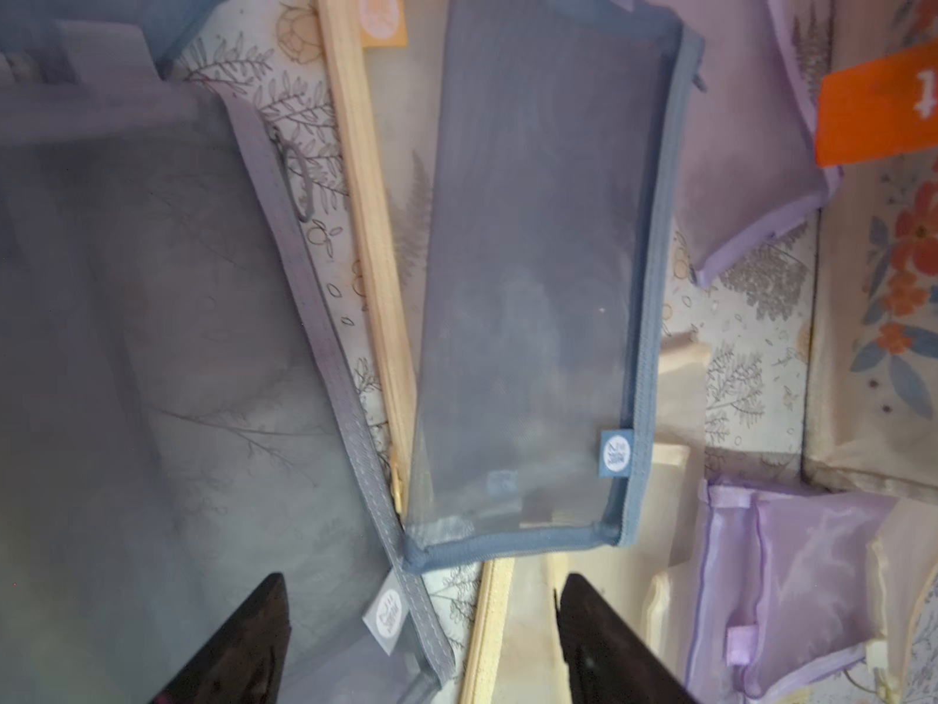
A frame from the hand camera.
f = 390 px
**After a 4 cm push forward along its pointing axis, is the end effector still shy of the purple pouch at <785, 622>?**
yes

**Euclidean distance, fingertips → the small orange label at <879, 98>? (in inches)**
10.1 in

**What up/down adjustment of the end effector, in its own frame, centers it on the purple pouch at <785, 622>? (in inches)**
6.3 in down

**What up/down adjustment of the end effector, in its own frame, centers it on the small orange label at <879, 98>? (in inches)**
4.2 in up

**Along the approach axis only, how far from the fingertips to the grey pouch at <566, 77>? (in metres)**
0.155 m

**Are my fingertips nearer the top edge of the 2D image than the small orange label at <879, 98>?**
no

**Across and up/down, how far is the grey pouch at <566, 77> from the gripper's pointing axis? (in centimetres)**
6.3 cm right / 11.7 cm up

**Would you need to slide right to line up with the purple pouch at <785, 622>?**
yes

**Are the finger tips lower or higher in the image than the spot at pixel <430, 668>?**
higher

